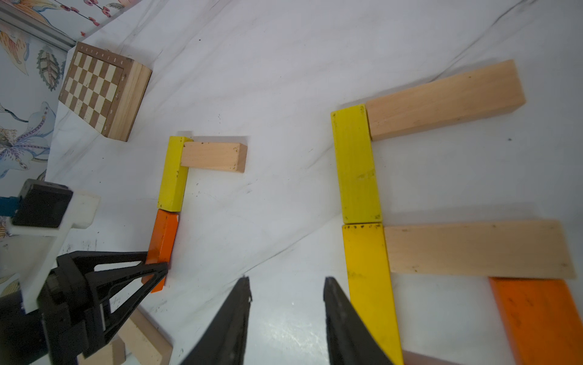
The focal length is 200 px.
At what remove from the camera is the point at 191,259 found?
0.793ft

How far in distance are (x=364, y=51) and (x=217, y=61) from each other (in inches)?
7.27

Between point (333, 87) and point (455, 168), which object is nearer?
point (455, 168)

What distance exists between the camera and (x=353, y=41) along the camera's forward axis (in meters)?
0.192

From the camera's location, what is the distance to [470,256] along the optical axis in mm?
126

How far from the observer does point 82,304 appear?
175 mm

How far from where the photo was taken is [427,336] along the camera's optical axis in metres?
0.141

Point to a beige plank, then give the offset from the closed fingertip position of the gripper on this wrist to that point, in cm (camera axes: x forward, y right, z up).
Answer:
(213, 156), offset (13.4, -8.1, 7.1)

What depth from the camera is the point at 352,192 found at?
0.527 ft

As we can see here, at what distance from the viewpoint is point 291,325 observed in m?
0.182

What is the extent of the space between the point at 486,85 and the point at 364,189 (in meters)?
0.100

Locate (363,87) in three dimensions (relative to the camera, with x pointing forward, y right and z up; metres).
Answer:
(0.182, 0.071, 0.074)

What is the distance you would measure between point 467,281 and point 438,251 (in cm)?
2.9

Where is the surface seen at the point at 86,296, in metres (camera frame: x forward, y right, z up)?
(0.178, -0.174, -0.099)

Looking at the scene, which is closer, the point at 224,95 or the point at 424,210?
the point at 424,210

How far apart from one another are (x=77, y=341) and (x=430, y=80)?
1.133ft

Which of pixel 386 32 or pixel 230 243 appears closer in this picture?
pixel 386 32

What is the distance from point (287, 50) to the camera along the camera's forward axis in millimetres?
223
